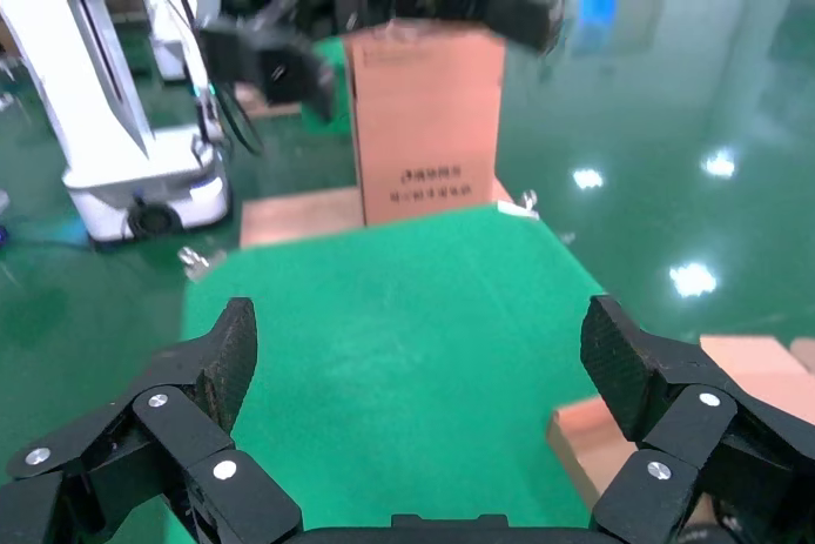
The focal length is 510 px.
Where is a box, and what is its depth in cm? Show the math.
Location: (425, 71)
Endpoints: (352, 126), (499, 115)
Apparent span = √((499 - 352)² + (126 - 115)²) = 147 px
True span ≈ 40.6 cm
Distance = focal length · true span / apparent span = 510 · 40.6 / 147 = 140.9 cm
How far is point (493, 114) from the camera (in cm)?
141.3
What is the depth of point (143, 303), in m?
1.82
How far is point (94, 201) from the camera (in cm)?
199.1
